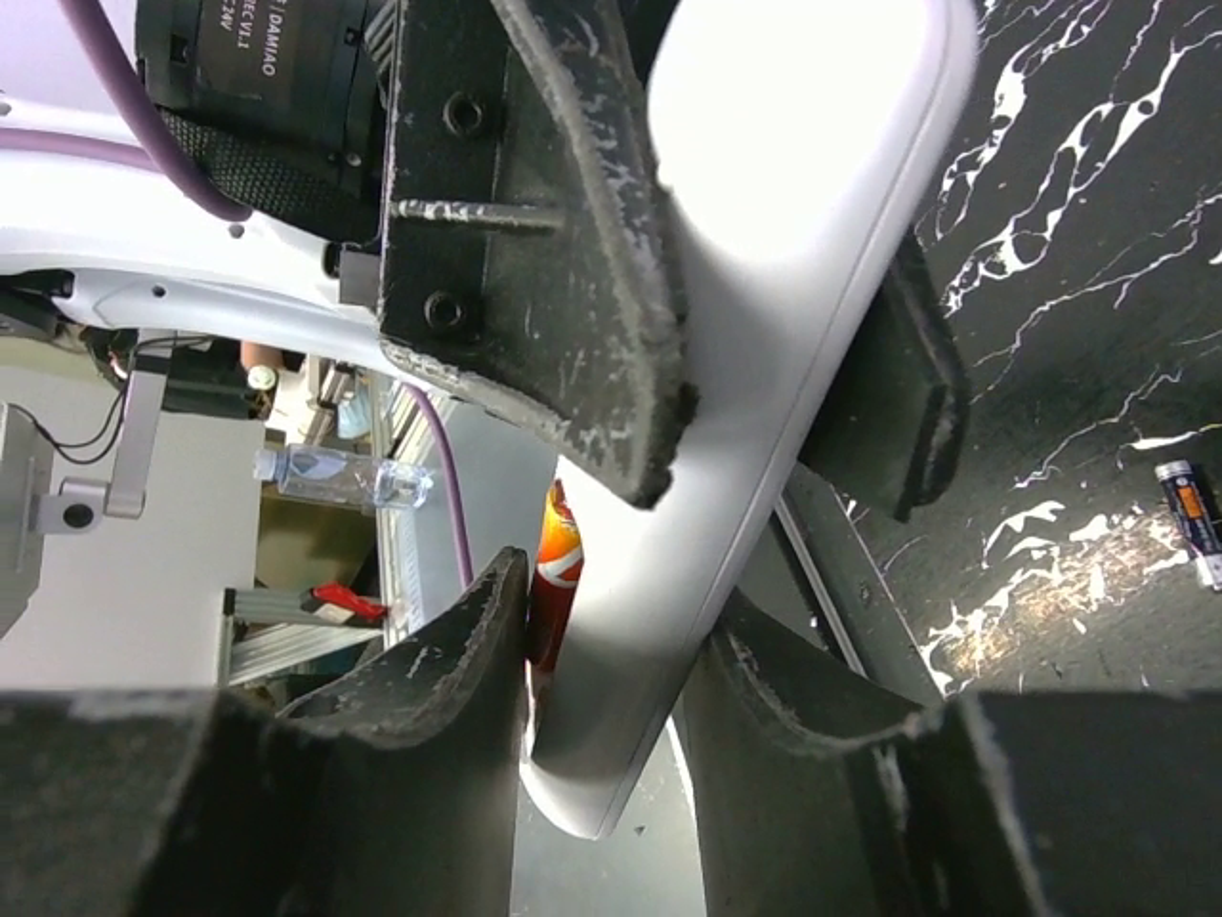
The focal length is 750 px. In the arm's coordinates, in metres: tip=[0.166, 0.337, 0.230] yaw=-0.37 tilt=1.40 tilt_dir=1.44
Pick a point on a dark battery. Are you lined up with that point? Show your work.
Dark battery: pixel (1186, 495)
Going straight down, the gripper lands at: (1109, 653)
Offset right in the picture ≈ 0.039 m
Offset up in the picture ≈ 0.045 m
Picture right, in the arm's axes = (cos(yaw), sin(yaw)) = (cos(-0.37), sin(-0.37)) = (0.932, -0.362)
Picture up, in the arm's axes = (-sin(yaw), cos(yaw)) = (0.362, 0.932)
Move = offset right × picture right + offset up × picture up = 0.039 × (0.932, -0.362) + 0.045 × (0.362, 0.932) = (0.053, 0.028) m
New position = tip + move = (0.166, 0.337) + (0.053, 0.028) = (0.219, 0.365) m
Length of the move = √(0.053² + 0.028²) = 0.060 m
Lined up (within 0.02 m)? 0.060 ≥ 0.02, so no
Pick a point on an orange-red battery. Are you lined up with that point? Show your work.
Orange-red battery: pixel (558, 568)
Going straight down, the gripper lands at: (1109, 653)
Offset right in the picture ≈ 0.022 m (measured in the arm's xy plane; from this camera angle, the point appears left of the landing spot)
Offset up in the picture ≈ -0.010 m (measured in the arm's xy plane; from this camera angle, the point appears above the landing spot)
Picture right, in the arm's axes = (cos(yaw), sin(yaw)) = (cos(-0.37), sin(-0.37)) = (0.932, -0.362)
Picture up, in the arm's axes = (-sin(yaw), cos(yaw)) = (0.362, 0.932)
Move = offset right × picture right + offset up × picture up = 0.022 × (0.932, -0.362) + (-0.010) × (0.362, 0.932) = (0.017, -0.017) m
New position = tip + move = (0.166, 0.337) + (0.017, -0.017) = (0.183, 0.320) m
Length of the move = √(0.017² + (-0.017)²) = 0.024 m
Lined up (within 0.02 m)? 0.024 ≥ 0.02, so no
